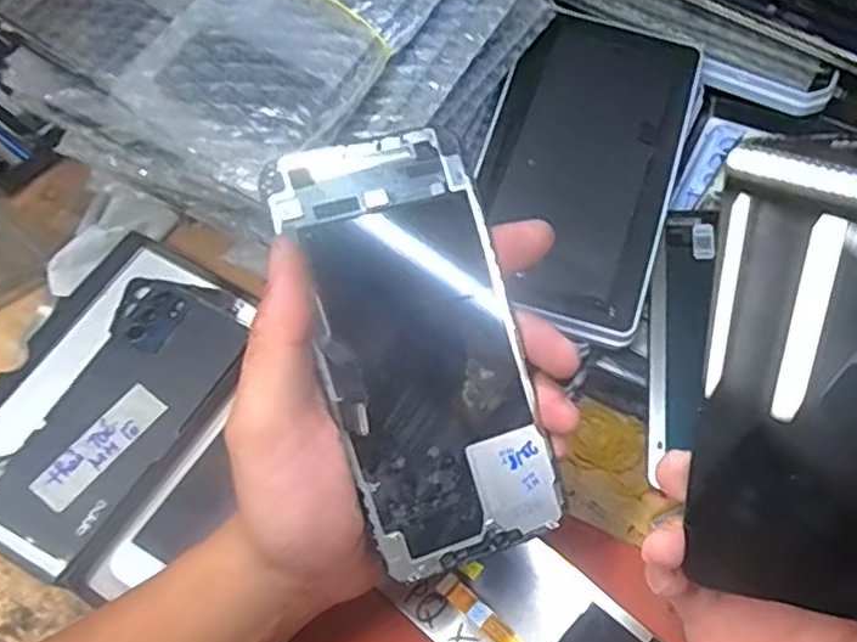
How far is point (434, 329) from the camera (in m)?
0.268
